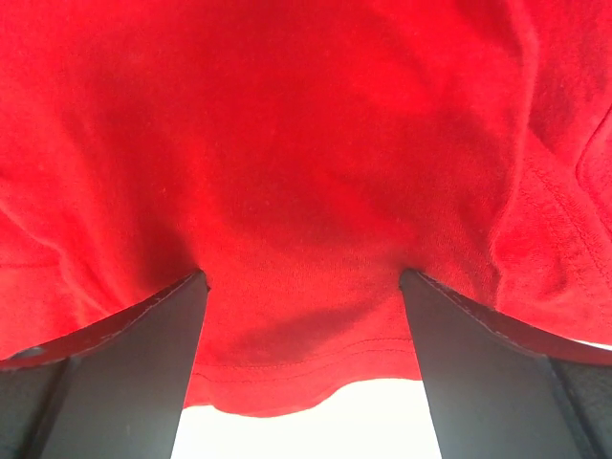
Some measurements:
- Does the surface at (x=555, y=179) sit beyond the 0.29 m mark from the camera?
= No.
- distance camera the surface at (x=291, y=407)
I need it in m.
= 0.179
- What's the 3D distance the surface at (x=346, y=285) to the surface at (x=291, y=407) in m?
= 0.079
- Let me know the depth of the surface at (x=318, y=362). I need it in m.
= 0.164
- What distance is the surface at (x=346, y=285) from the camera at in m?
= 0.138
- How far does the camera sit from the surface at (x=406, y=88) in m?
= 0.110
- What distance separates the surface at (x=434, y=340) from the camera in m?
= 0.114
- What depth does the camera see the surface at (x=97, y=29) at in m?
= 0.101
